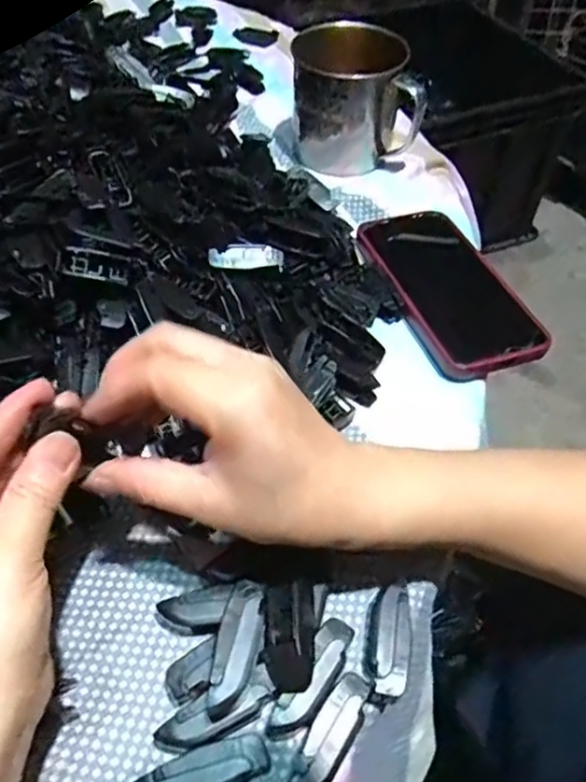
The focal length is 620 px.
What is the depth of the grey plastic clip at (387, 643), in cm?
28.7
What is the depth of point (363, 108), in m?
0.484
